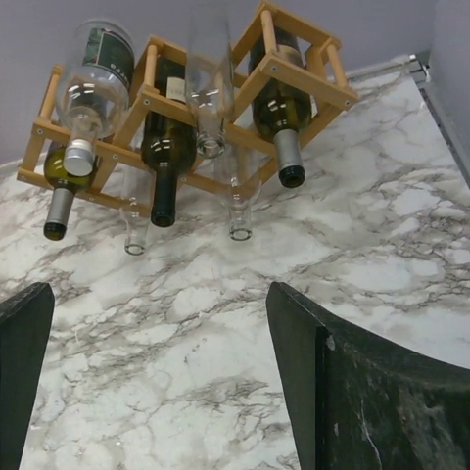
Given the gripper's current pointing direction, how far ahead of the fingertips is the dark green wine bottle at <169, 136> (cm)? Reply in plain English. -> In the gripper's forward direction, the gap from the tips to the dark green wine bottle at <169, 136> measures 36.2 cm.
